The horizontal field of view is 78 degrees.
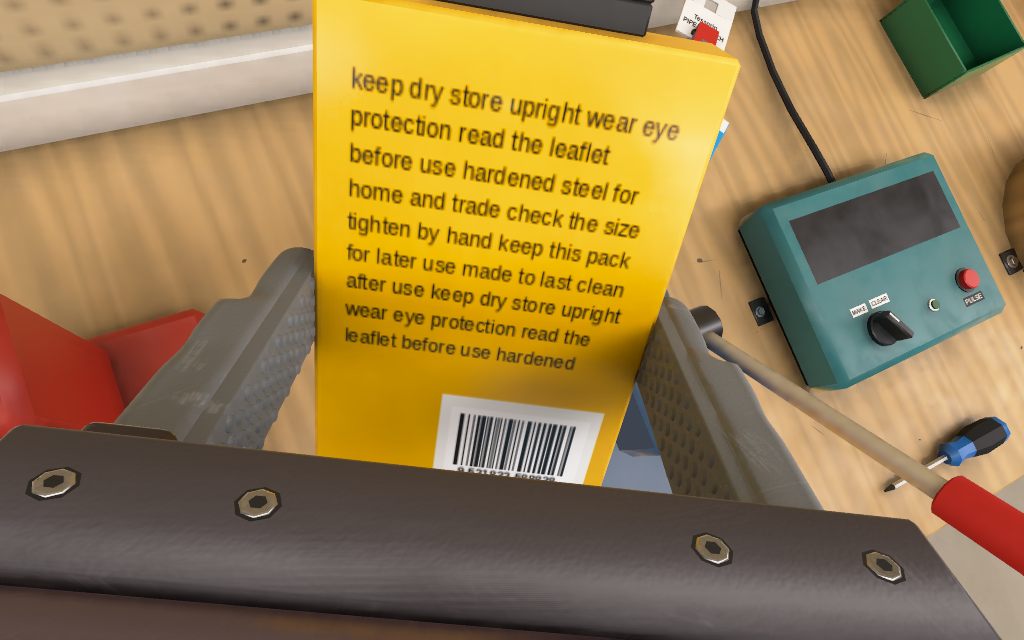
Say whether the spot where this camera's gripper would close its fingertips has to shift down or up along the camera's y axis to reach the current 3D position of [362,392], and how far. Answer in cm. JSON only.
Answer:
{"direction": "down", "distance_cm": 2.2}

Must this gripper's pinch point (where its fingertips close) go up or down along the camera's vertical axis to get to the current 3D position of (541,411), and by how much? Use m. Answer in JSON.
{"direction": "down", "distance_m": 0.027}

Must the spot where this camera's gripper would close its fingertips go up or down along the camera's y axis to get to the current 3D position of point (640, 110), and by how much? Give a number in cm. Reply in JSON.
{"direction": "up", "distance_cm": 3.8}

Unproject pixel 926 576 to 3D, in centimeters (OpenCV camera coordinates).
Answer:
(4.8, 3.0, 7.4)

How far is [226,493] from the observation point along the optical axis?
2.70 inches

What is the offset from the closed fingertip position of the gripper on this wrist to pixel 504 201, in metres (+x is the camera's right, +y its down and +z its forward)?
(0.005, -0.022, -0.030)

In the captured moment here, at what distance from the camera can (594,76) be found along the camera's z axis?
121mm

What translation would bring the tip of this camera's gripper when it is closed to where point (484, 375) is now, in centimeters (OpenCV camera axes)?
(0.0, 1.7, -0.5)

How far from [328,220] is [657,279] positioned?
74 mm

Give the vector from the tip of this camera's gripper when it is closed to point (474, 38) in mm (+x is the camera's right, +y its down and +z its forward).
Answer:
(0, -49, -47)

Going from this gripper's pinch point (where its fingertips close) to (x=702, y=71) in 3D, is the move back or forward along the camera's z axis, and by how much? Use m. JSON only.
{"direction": "back", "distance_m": 0.043}

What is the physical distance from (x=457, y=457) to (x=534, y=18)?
0.11m

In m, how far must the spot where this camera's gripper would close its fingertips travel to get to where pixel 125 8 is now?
0.44

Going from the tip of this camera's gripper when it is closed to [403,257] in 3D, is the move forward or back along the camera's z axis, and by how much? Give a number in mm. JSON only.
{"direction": "back", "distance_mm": 23}

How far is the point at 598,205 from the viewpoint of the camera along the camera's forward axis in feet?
0.44

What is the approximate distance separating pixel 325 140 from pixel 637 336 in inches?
3.23

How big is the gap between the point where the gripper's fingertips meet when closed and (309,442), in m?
0.41

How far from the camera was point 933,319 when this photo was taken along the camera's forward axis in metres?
0.67

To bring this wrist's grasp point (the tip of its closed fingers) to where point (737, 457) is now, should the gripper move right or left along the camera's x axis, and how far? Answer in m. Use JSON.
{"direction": "right", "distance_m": 0.046}

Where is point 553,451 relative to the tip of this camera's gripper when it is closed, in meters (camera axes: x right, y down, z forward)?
(0.018, 0.039, 0.008)
